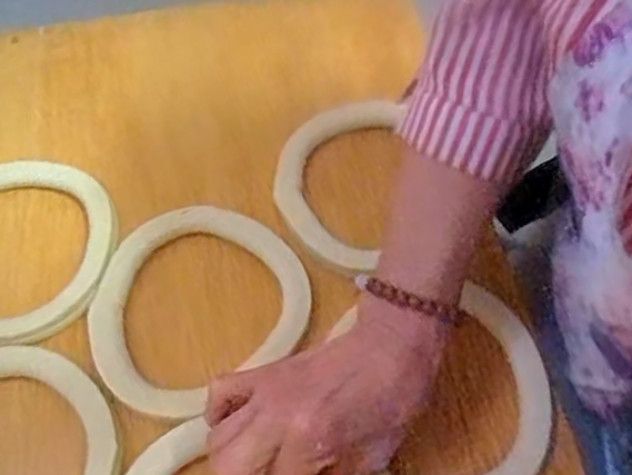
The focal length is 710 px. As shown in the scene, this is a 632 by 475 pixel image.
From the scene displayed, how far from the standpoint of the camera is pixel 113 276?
477 mm

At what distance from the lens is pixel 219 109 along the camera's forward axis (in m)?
0.602

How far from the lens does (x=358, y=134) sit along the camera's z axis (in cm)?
55.2

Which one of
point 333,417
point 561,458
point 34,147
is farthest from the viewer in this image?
point 34,147

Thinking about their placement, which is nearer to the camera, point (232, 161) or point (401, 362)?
point (401, 362)

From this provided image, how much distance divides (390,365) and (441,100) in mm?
140

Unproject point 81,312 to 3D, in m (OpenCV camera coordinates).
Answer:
(-0.160, 0.051, 0.483)

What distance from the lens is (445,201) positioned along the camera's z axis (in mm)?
387

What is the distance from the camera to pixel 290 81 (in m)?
0.609

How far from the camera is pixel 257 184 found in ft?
1.898

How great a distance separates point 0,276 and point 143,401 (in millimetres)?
151

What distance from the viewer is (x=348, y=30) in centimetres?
62.1

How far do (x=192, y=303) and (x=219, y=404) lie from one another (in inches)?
5.09

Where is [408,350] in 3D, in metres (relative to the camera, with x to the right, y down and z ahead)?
(0.048, 0.059, 0.375)

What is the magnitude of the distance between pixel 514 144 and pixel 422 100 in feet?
0.177

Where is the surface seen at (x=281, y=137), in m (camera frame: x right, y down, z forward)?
(-0.029, -0.083, 0.593)

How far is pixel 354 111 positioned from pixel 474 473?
0.278 m

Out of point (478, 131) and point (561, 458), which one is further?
point (561, 458)

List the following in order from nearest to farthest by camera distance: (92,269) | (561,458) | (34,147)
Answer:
(561,458)
(92,269)
(34,147)

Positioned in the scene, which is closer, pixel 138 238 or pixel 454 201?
pixel 454 201

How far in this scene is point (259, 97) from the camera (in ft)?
1.985

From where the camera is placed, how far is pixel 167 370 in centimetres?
49.3

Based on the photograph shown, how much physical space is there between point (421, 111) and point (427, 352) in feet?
0.421
